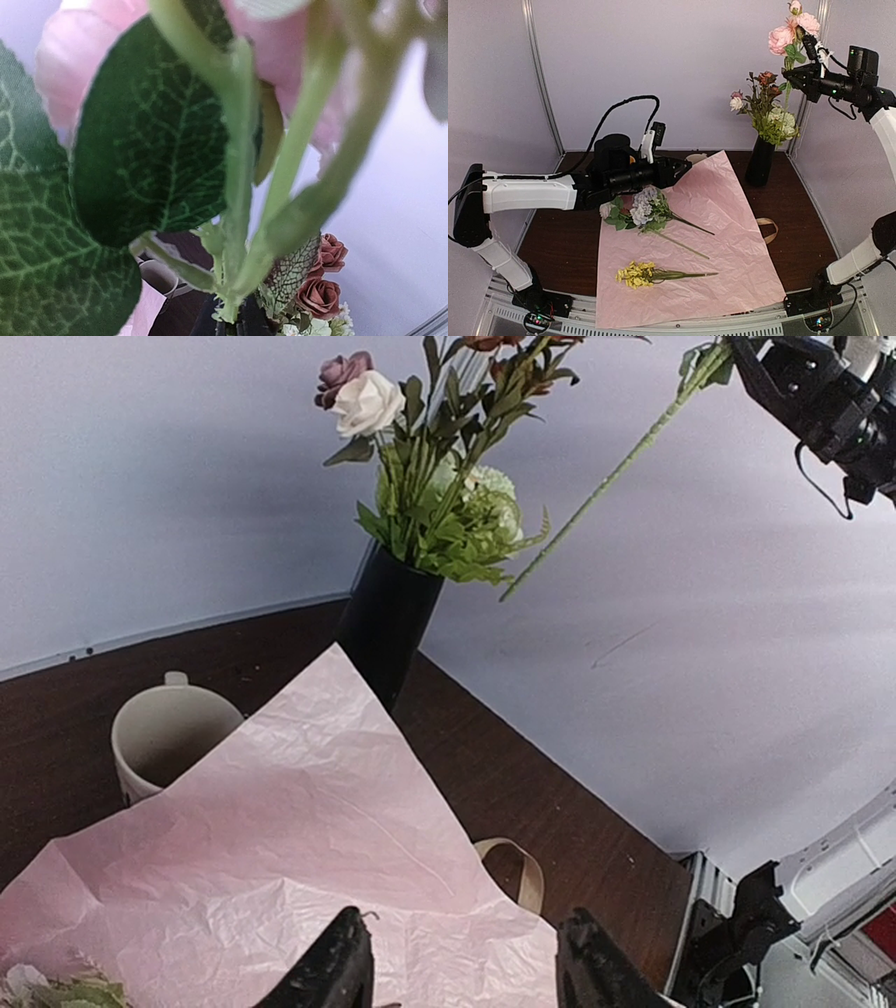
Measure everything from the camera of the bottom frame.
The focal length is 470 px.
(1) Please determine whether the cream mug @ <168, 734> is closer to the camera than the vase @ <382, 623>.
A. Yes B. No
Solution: A
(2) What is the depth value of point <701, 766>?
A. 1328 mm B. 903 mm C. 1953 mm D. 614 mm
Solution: D
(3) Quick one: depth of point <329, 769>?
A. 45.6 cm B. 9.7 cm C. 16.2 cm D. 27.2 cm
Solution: D
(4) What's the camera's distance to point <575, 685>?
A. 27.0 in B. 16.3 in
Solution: A
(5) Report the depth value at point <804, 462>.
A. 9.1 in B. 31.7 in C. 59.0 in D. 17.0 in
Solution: D
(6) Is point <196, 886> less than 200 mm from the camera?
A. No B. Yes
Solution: A
